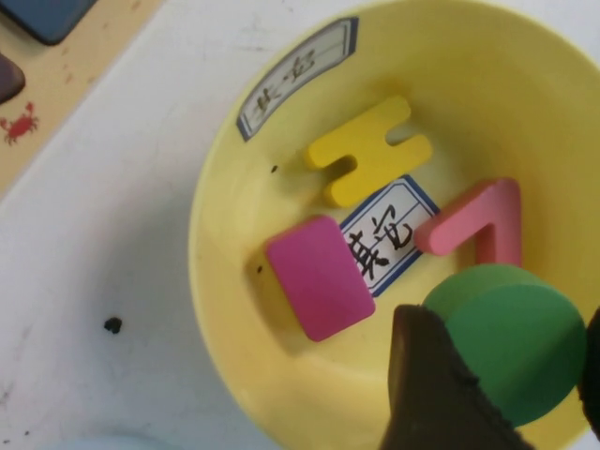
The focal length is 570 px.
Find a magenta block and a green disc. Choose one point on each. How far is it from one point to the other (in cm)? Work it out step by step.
Magenta block: pixel (319, 277), depth ≈ 17.2 cm
Green disc: pixel (512, 340), depth ≈ 11.4 cm
Difference across the image ≈ 3.7 cm
Depth difference = 17.2 − 11.4 = 5.8 cm
Straight-line distance = √(difference across the image² + depth difference²) = √(3.7² + 5.8²) = 6.9 cm
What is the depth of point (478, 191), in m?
0.183
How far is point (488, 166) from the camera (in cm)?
18.4
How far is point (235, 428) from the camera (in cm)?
18.8
